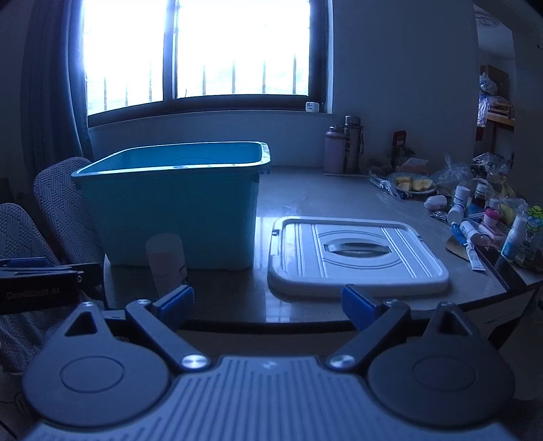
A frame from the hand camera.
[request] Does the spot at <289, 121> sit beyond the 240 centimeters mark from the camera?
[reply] Nope.
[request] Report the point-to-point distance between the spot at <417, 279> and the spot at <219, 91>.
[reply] 113 centimeters.
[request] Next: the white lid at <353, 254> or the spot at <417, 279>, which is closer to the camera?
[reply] The spot at <417, 279>.
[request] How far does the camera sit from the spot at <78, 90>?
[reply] 76 centimeters.
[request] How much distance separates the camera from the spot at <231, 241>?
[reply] 36 centimeters.
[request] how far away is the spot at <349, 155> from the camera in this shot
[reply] 95 centimeters.
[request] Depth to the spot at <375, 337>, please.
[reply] 7 centimeters.
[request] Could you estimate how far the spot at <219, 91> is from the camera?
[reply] 106 centimeters.
